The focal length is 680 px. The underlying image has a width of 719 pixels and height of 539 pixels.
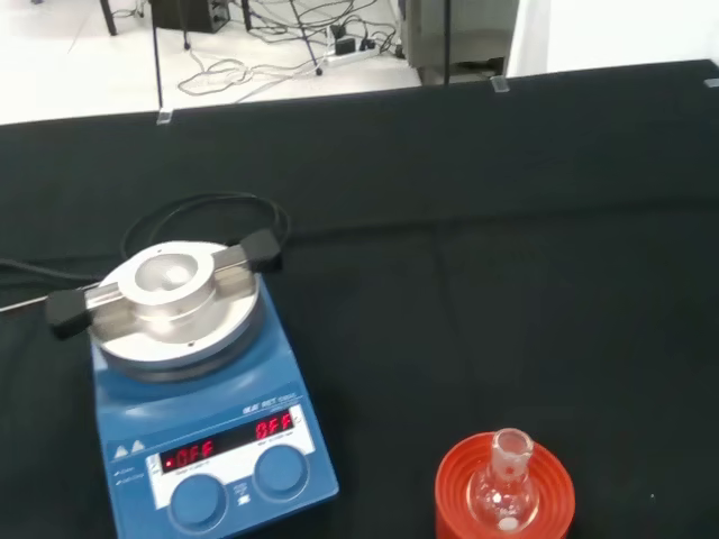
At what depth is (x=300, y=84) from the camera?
276.8 centimetres

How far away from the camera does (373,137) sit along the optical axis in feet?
3.069

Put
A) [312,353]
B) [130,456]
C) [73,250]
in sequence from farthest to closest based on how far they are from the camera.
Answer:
[73,250]
[312,353]
[130,456]

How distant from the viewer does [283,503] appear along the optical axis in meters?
0.505

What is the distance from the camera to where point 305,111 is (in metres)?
0.998

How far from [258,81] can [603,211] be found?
88.34 inches

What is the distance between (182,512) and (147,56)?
289.2 cm

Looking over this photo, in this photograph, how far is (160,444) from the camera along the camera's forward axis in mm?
521

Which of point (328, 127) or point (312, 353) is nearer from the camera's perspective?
point (312, 353)

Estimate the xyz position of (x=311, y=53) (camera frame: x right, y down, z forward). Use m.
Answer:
(-0.218, -0.931, 2.948)

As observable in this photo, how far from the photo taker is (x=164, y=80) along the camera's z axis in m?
2.845

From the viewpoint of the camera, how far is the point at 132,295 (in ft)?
1.805

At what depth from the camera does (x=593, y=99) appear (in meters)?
0.982

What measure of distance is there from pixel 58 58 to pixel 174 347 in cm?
294.7

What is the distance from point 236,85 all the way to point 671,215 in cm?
228.0

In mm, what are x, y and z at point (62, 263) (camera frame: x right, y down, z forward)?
(-333, -8, 767)

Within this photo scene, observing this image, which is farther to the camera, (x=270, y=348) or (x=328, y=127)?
(x=328, y=127)

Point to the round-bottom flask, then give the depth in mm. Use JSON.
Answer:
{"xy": [501, 487], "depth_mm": 465}
